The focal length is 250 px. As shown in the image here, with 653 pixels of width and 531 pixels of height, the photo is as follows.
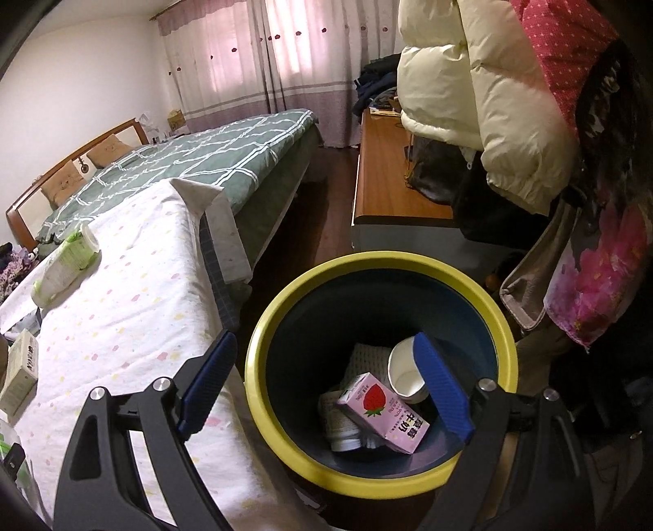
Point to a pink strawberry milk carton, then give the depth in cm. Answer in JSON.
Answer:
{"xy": [383, 412], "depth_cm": 25.2}

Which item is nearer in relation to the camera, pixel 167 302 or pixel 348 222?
pixel 167 302

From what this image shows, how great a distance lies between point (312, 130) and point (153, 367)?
6.447 ft

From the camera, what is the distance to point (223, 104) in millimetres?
2412

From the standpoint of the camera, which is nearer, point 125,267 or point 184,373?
point 184,373

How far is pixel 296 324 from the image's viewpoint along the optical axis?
252mm

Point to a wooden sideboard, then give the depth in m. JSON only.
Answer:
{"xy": [387, 175], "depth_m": 0.706}

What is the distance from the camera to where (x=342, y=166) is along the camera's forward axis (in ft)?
7.637

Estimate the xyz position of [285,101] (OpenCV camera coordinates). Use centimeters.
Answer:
(-44.4, -185.5, 235.9)

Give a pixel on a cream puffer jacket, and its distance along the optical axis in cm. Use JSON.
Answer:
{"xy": [481, 103], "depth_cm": 15.8}

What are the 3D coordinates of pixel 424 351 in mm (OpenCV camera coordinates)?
(44, 37, 100)

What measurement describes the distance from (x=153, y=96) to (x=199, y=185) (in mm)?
3371

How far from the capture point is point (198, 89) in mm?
2268

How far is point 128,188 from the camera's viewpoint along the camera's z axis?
1121 mm

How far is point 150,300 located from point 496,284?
50.9cm

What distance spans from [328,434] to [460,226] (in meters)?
0.360

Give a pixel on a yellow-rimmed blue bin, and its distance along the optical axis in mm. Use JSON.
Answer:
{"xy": [285, 322], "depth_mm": 238}

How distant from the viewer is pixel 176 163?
121.8cm

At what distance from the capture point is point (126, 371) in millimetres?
137

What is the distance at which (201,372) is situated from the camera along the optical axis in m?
0.079

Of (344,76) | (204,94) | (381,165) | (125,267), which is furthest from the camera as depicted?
(204,94)

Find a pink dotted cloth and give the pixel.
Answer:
(559, 53)
